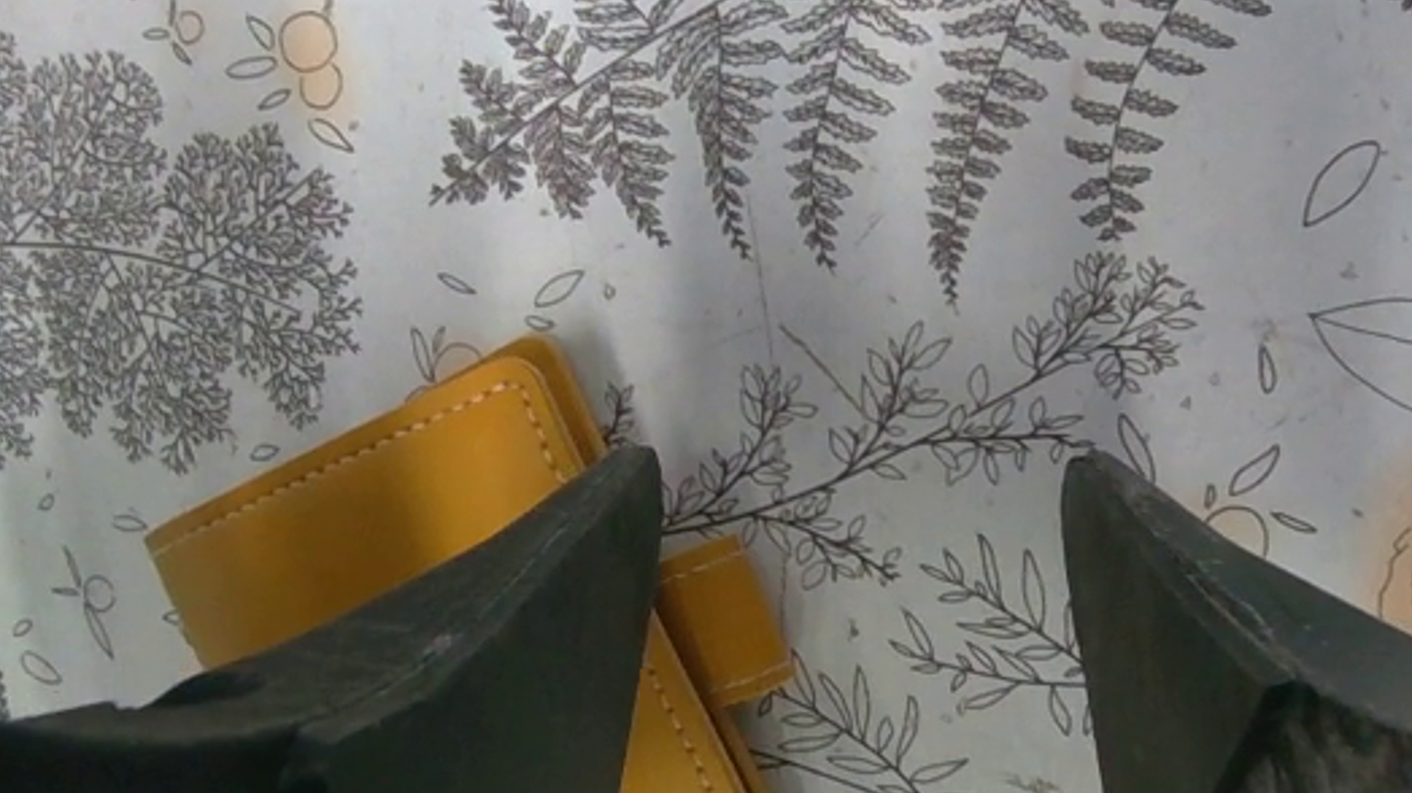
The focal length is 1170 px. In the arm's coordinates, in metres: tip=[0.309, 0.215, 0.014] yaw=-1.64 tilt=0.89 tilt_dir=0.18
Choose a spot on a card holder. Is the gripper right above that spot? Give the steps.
Card holder: pixel (360, 524)
Spot straight below the gripper: (887, 468)
Gap right in the image ≈ -0.066 m
Gap up in the image ≈ -0.007 m
Image right, in the arm's axes = (cos(yaw), sin(yaw)) = (cos(-1.64), sin(-1.64)) = (-0.069, -0.998)
Image up, in the arm's axes = (-sin(yaw), cos(yaw)) = (0.998, -0.069)
Move = gap right × image right + gap up × image up = -0.066 × (-0.069, -0.998) + (-0.007) × (0.998, -0.069) = (-0.002, 0.066) m
New position = tip + move = (0.309, 0.215) + (-0.002, 0.066) = (0.307, 0.281) m
Distance to move = √((-0.002)² + 0.066²) = 0.066 m
Lined up (within 0.02 m)? 0.066 ≥ 0.02, so no
